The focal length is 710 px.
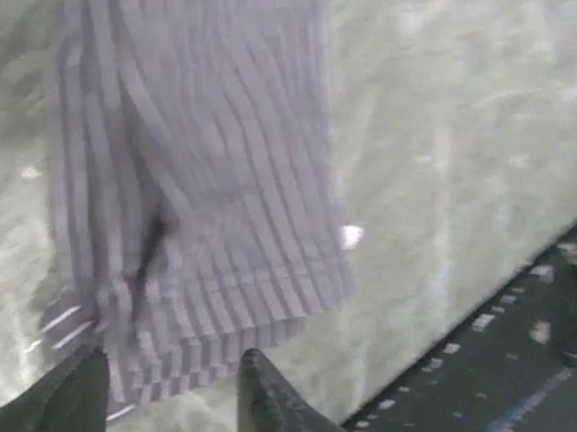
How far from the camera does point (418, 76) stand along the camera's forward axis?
281mm

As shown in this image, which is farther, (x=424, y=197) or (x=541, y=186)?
(x=541, y=186)

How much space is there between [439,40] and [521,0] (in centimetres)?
4.4

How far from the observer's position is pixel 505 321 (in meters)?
0.342

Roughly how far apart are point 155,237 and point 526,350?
21.2 centimetres

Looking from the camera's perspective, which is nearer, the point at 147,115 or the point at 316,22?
the point at 147,115

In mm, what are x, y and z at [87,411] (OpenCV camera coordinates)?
(-31, 30, 105)

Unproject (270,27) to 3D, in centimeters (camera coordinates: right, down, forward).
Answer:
(-0.7, -6.1, 23.8)

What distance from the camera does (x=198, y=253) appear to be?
0.233 m

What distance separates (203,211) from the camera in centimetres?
23.1

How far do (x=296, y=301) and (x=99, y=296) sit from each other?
0.238 ft

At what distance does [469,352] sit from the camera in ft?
1.095

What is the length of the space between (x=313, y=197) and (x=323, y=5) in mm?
65

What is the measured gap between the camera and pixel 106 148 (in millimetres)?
214

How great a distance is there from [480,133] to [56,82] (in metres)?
0.177

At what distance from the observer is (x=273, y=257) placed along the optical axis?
25.1cm

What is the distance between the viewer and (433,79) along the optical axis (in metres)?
0.286

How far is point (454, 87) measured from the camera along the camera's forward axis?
29.3cm

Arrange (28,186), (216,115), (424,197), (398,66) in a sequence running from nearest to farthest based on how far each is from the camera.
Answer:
1. (28,186)
2. (216,115)
3. (398,66)
4. (424,197)

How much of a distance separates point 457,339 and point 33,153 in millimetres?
208

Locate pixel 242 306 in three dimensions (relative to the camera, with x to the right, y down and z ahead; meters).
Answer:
(-0.016, 0.031, 0.245)

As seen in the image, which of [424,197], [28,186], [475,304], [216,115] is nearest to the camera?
[28,186]

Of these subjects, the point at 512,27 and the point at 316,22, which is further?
the point at 512,27
